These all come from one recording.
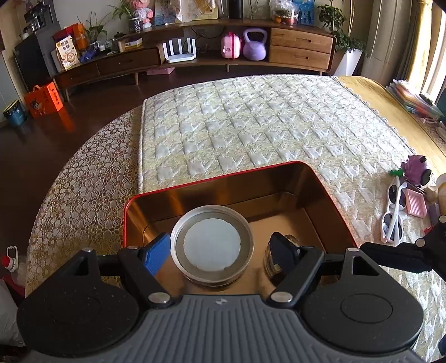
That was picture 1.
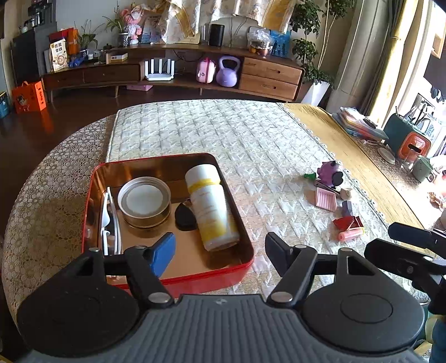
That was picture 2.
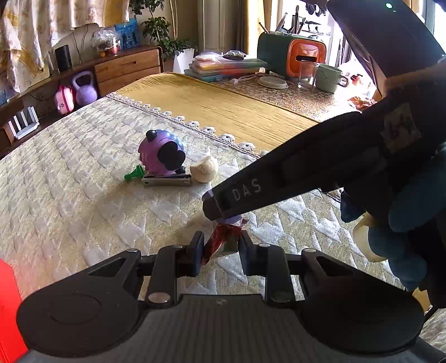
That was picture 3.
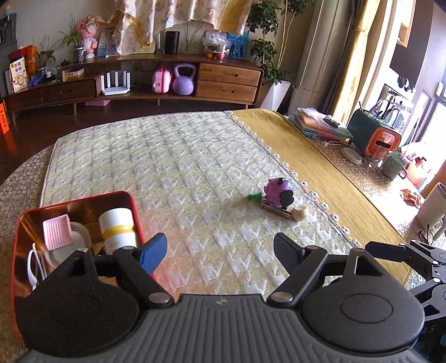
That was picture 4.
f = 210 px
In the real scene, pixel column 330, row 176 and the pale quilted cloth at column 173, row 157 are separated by 38.3 cm, point to point.
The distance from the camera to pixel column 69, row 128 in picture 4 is 128.6 cm.
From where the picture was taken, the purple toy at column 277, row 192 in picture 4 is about 33.6 cm away.
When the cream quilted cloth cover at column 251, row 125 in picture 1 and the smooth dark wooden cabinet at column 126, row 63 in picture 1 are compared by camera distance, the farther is the smooth dark wooden cabinet.
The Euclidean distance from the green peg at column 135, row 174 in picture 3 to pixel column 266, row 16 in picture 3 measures 167.9 cm.
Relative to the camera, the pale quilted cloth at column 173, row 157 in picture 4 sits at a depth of 42.6 cm.
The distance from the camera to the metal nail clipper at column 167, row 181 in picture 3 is 22.4 cm.
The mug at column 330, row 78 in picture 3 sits 47.3 cm from the camera.
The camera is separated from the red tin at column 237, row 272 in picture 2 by 19.7 cm.
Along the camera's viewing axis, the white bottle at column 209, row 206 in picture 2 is 24.2 cm out.
